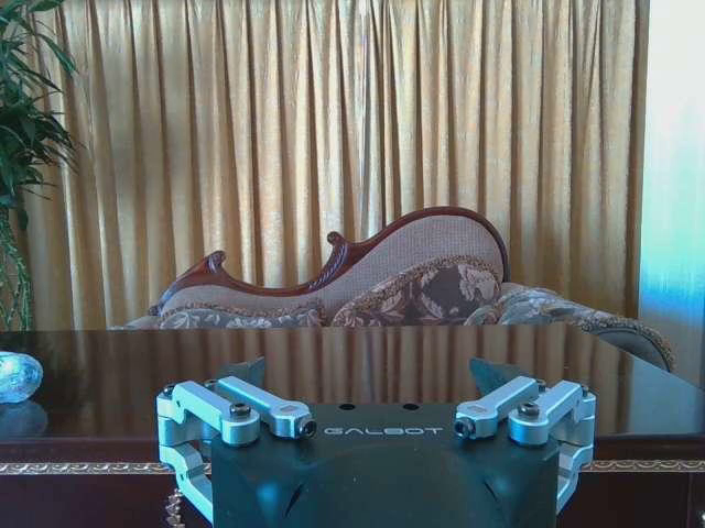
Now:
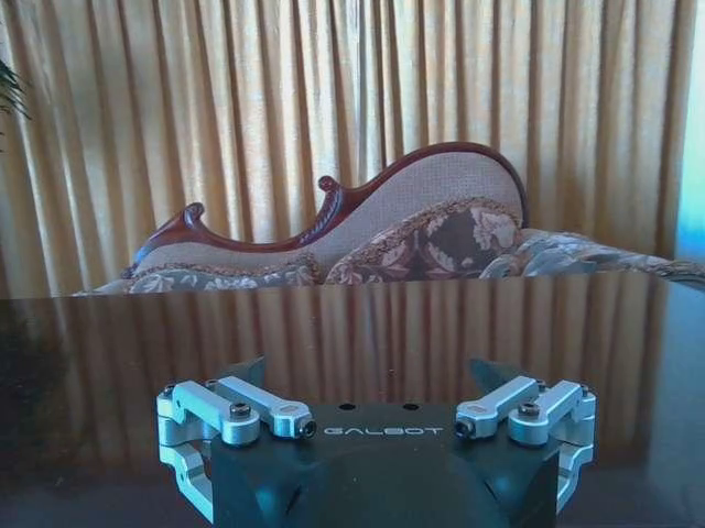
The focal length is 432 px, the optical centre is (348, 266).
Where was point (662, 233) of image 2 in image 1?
[630, 289]
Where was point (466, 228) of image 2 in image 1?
[454, 281]
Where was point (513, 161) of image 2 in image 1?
[497, 222]
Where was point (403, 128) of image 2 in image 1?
[401, 190]
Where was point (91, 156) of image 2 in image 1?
[123, 205]
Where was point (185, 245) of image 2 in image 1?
[208, 288]
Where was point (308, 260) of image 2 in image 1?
[317, 304]
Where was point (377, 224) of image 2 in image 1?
[377, 275]
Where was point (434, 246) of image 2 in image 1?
[426, 296]
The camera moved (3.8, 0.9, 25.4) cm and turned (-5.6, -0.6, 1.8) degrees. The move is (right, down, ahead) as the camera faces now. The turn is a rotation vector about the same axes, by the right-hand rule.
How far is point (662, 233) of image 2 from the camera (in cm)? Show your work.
In image 1: (630, 289)
Lens distortion: small
Without the rotation = (630, 289) rotated by (5.6, 0.6, -1.8) degrees = (637, 238)
Parallax in x = 637 - 662 = -25 px
Pixels from centre = 637 - 348 = 289 px
Depth = (focal length × move right - pixels from centre × move ahead) / parallax = (432 × 3.8 - 289 × 25.4) / (-25) = (1641.6 - 7340.6) / (-25) = -5699 / (-25) = 228.0 cm
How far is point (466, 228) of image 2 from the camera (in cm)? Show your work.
In image 1: (454, 281)
Lens distortion: small
Without the rotation = (454, 281) rotated by (5.6, 0.6, -1.8) degrees = (459, 235)
Parallax in x = 459 - 466 = -7 px, too small to triangulate
Depth by eye ≈ 149.1 cm
